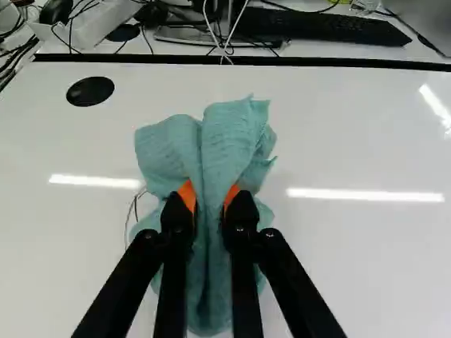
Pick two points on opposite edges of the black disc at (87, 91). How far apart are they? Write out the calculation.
Physical size ≈ 8.8 cm
Edges: (66, 97), (113, 85)
Apparent size = √((113 - 66)² + (97 - 85)²) = 49 px
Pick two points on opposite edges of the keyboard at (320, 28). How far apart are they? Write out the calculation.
Physical size ≈ 40.7 cm
Edges: (238, 22), (407, 36)
Apparent size = √((407 - 238)² + (36 - 22)²) = 170 px
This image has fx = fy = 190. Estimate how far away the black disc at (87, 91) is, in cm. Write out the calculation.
Distance from the camera = focal length · physical size / apparent size = 190 · 8.8 / 49 = 34.1 cm
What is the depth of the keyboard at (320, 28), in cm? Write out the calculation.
Distance from the camera = focal length · physical size / apparent size = 190 · 40.7 / 170 = 45.5 cm
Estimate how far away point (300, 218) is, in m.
0.24
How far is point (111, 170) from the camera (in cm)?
27.4
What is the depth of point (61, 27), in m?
0.40
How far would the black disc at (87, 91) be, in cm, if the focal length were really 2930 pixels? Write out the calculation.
Distance from the camera = focal length · physical size / apparent size = 2930 · 8.8 / 49 = 526.2 cm
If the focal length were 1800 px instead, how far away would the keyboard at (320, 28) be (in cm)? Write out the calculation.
Distance from the camera = focal length · physical size / apparent size = 1800 · 40.7 / 170 = 430.9 cm
